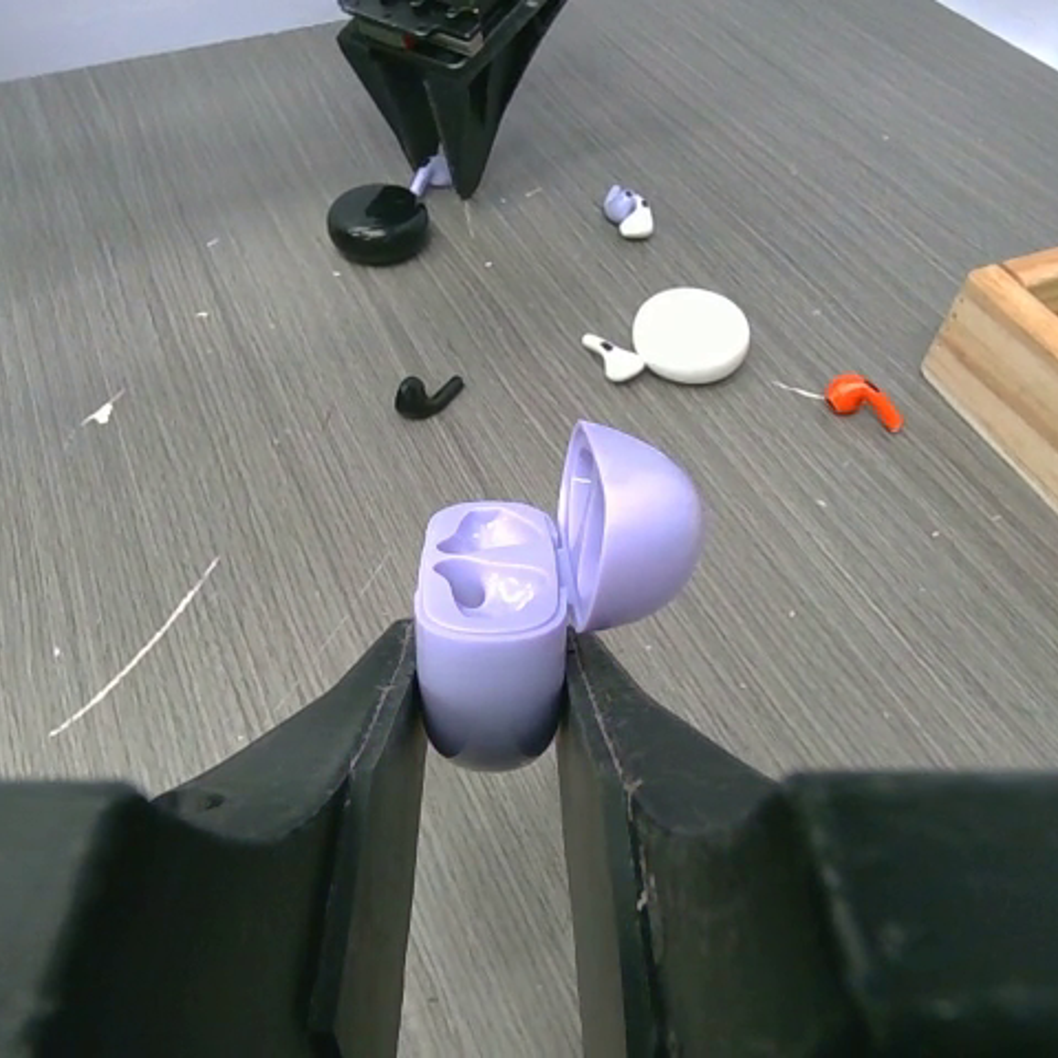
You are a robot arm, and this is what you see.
If one arm comes in from the left edge of the photo and another from the right, which arm is nearer to the round white disc, left or right?
right

Spin the picture a full turn in its own plane. Which side of the black earbud @ (415,406) is the white earbud @ (627,364) on then, right or left?
right

In a 1x2 grid whose cells are indexed by increasing x, which cell contains the round white disc, column 0 or column 1?
column 1

Would shifting the white earbud @ (627,364) to the left, in the camera's view, reduce its clearance from the black earbud @ (415,406)?
yes

